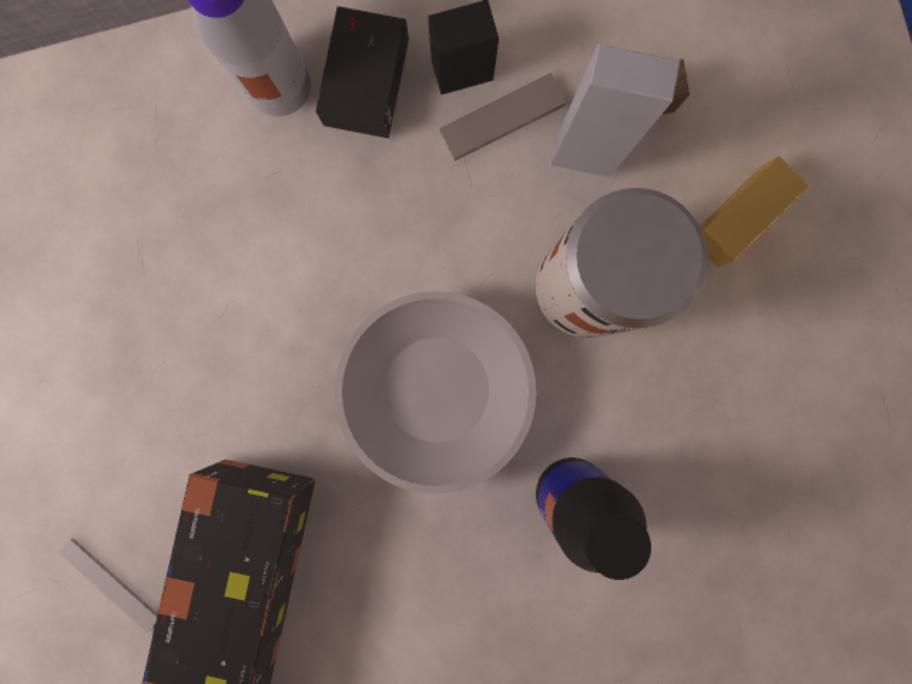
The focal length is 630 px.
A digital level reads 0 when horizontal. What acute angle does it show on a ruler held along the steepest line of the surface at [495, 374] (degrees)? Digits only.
46
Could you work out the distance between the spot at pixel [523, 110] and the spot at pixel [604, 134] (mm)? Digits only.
82
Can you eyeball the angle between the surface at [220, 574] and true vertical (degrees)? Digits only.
90
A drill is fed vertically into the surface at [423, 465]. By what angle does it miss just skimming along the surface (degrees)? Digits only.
40
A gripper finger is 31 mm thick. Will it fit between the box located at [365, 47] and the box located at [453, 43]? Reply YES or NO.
NO
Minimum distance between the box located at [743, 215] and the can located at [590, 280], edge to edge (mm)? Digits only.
42
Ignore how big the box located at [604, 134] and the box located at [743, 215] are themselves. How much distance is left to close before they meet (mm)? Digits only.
65
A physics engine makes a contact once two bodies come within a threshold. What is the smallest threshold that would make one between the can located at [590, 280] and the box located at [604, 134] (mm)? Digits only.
41
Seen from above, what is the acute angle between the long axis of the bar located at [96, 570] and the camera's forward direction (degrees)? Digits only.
49
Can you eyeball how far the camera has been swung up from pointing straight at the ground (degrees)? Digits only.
2
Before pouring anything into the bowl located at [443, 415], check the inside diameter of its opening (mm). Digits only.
112
